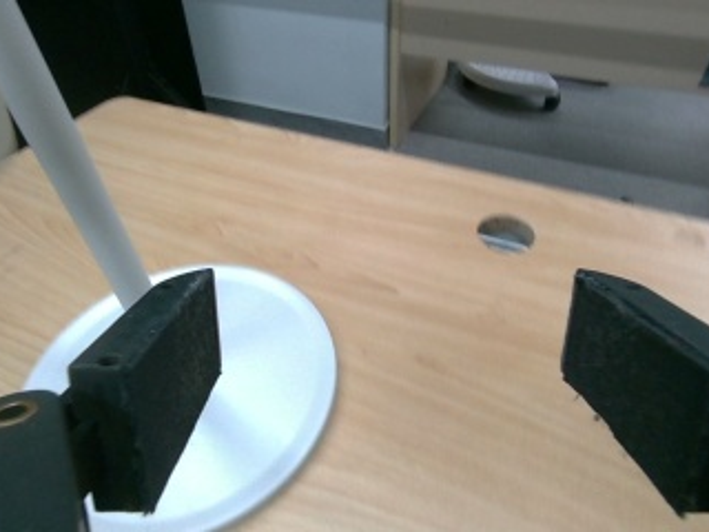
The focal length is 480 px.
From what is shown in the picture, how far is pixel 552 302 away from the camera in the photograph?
36.7 cm

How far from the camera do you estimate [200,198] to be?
478mm

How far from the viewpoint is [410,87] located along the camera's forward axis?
160.5 centimetres

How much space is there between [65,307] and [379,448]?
274mm

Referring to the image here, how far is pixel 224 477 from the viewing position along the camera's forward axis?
0.270 meters

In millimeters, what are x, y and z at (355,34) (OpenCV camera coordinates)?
(3, -676, 1401)

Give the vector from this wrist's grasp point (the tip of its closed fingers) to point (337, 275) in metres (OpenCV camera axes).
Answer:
(-0.022, 0.002, 0.283)

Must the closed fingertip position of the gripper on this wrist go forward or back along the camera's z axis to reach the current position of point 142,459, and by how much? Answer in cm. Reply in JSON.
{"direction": "back", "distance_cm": 4.6}

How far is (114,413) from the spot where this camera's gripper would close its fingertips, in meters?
0.064

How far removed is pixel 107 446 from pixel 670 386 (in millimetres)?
81

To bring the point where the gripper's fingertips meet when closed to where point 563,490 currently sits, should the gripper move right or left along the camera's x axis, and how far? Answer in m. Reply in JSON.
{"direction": "right", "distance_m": 0.109}

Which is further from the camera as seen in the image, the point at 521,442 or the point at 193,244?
the point at 193,244

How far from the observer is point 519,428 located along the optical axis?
0.296 meters

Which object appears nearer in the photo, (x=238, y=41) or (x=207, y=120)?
(x=207, y=120)

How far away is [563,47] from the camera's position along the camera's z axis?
1.232 meters

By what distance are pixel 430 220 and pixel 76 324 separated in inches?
11.86

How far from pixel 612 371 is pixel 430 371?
0.250 m

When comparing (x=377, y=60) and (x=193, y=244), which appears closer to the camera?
(x=193, y=244)

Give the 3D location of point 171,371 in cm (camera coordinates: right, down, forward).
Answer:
(-2.9, 1.7, 7.7)

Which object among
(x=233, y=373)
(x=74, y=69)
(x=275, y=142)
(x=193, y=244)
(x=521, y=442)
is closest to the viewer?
(x=521, y=442)

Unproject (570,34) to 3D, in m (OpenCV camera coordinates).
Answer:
(0.544, -0.583, 1.206)

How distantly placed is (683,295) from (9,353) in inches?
19.95

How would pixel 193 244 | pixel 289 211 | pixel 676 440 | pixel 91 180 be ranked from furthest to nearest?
pixel 289 211 → pixel 193 244 → pixel 91 180 → pixel 676 440

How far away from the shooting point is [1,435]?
55mm

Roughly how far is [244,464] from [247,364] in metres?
0.069

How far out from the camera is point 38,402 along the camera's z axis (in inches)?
2.41

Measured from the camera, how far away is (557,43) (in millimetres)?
1233
